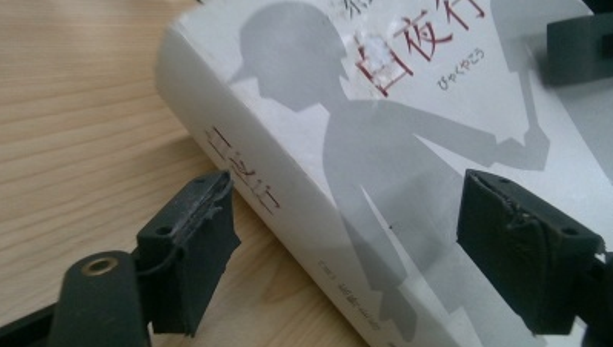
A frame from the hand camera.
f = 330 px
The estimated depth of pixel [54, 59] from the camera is 16.7 cm.
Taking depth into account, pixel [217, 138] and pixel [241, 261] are 5.6 cm apart.
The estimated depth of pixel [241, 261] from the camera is 14.1 cm.
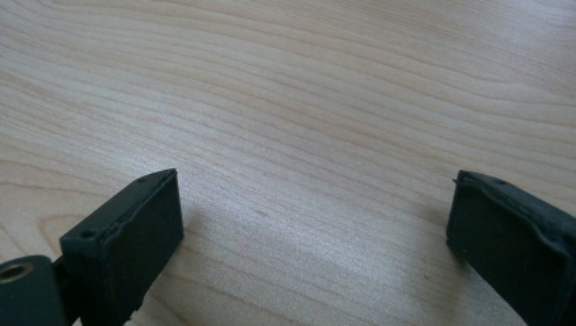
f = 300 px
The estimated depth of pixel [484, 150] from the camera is 11.4 cm.
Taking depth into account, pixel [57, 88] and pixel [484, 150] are 17.9 cm apart.
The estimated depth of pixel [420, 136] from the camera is 11.7 cm.
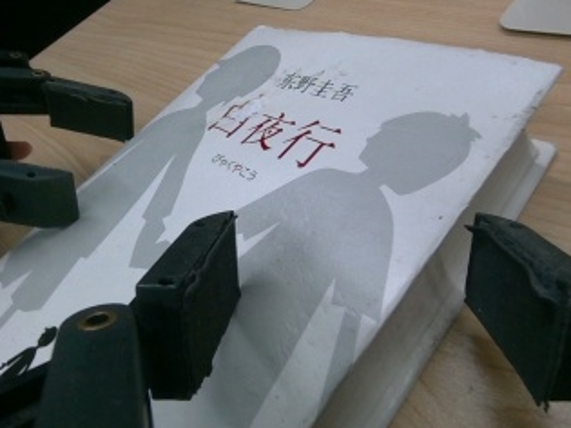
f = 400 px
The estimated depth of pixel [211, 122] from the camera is 16.2 cm.
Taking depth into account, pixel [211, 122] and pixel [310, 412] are 12.0 cm apart.
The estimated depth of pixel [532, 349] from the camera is 6.7 cm.
